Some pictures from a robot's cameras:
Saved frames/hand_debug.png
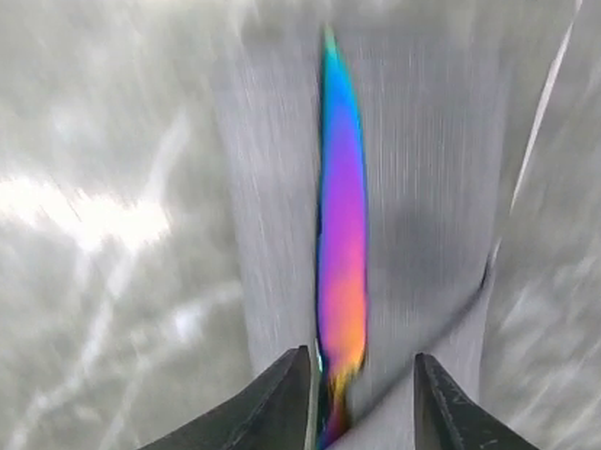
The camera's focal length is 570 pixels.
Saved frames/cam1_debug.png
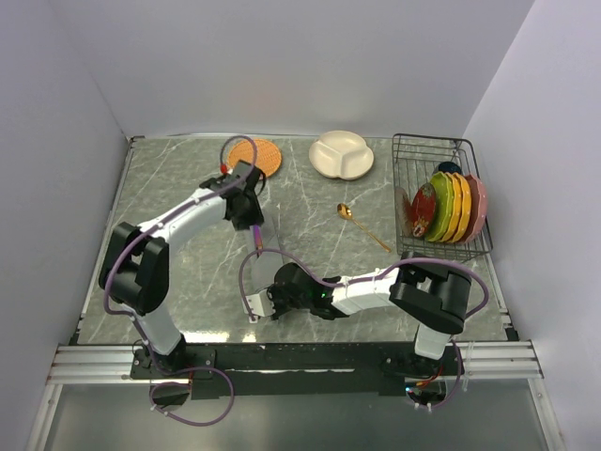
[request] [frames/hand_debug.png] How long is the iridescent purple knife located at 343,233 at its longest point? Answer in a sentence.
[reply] The span of the iridescent purple knife located at 343,233 along its longest direction is 5.5 inches.
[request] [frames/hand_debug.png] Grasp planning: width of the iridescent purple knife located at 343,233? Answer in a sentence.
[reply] The width across the iridescent purple knife located at 343,233 works out to 0.7 inches.
